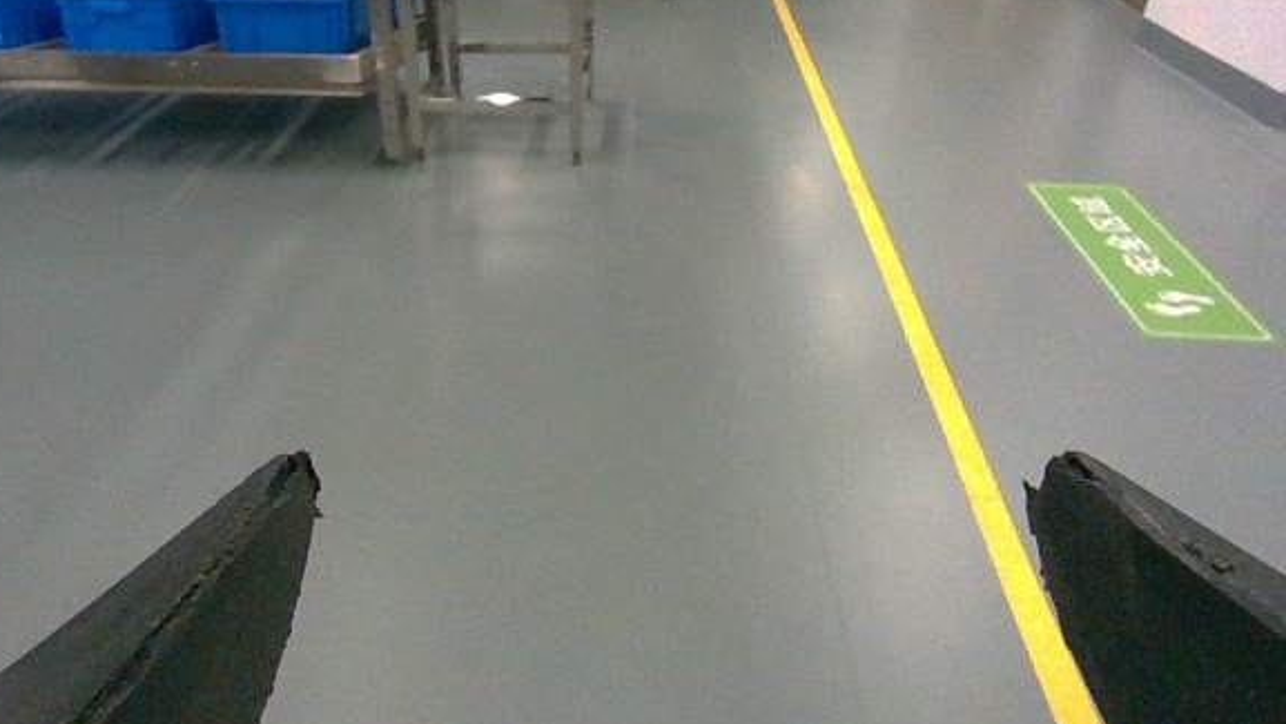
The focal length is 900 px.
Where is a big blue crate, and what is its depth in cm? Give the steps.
Position in the image: (313, 3)
Edge pixels: (217, 13), (366, 13)
Span in the image = 366 − 217 = 149 px
Real span ≈ 37.9 cm
Distance from the camera = focal length × real span / span in the image = 900 × 37.9 / 149 = 228.9 cm
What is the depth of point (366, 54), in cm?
241.0
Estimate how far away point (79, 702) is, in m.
0.064
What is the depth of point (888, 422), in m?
1.643
